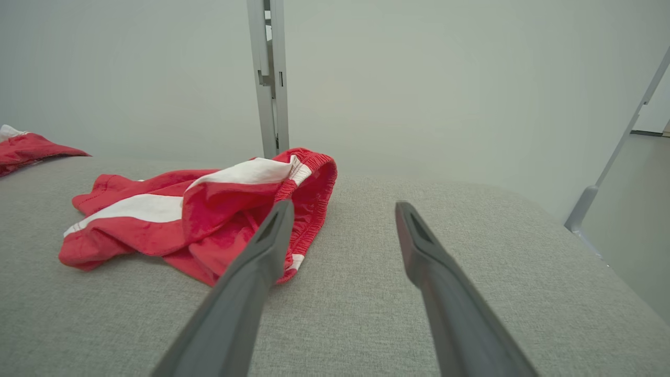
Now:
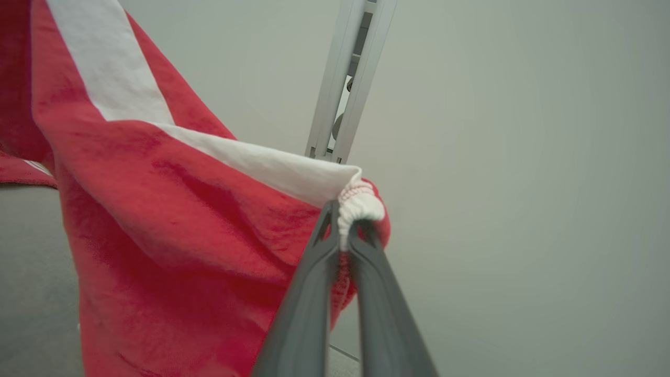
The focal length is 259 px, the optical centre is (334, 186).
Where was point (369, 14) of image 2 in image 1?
out of view
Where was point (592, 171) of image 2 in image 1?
[441, 23]
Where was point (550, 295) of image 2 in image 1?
[441, 113]
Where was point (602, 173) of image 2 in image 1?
[447, 22]
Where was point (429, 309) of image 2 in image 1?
[377, 152]
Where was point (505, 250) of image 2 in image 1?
[408, 93]
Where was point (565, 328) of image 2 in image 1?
[457, 130]
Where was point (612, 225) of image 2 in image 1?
[462, 54]
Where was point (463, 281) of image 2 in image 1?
[390, 124]
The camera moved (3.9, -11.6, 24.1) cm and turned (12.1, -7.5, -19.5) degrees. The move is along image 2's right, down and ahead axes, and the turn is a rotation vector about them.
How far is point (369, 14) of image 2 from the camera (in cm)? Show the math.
In image 1: out of view, so can't triangulate
Depth ~ 41.5 cm
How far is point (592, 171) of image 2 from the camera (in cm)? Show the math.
In image 1: (441, 23)
Lens distortion: too large to triangulate
Depth ~ 36.8 cm
